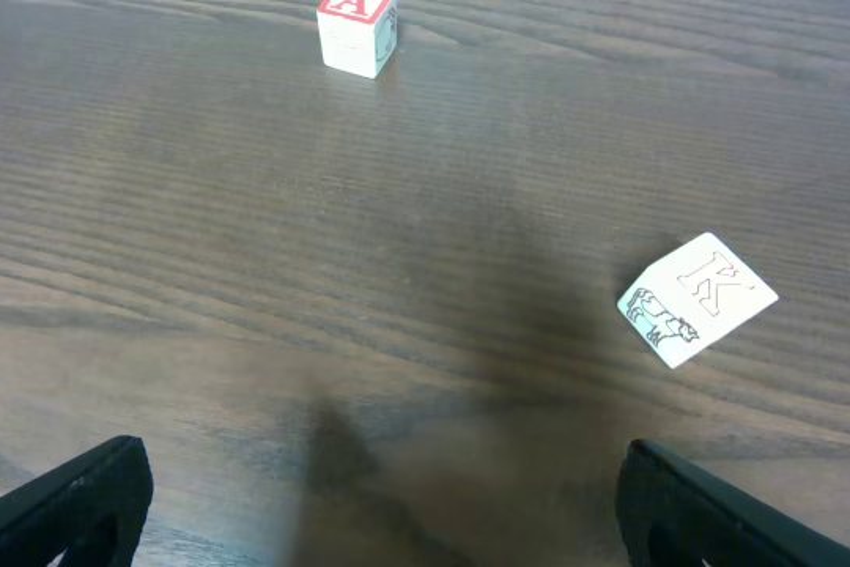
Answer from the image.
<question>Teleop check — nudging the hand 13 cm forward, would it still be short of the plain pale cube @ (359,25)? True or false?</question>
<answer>true</answer>
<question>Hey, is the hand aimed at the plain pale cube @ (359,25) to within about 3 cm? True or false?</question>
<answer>false</answer>
